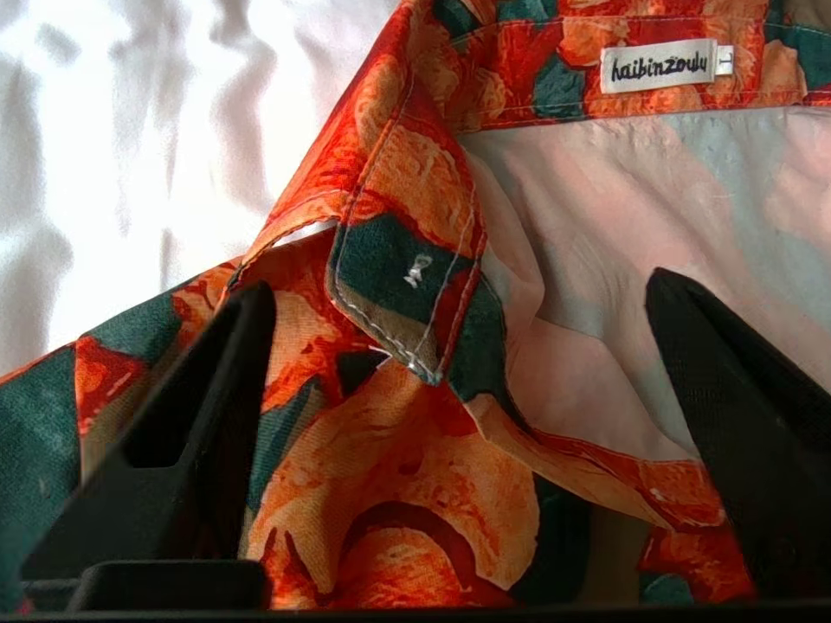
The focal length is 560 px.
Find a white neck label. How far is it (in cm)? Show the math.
Pixel: (673, 63)
Edge pixels: (664, 43), (668, 85)
Size in pixels = sqrt((668 - 664)**2 + (85 - 43)**2) = 42 px
True size ~ 1.5 cm
Distance = focal length * true size / size in pixels = 560 * 1.5 / 42 = 20.0 cm
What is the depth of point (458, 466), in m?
0.148
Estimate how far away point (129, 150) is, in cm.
17.3
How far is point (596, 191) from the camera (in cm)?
19.8
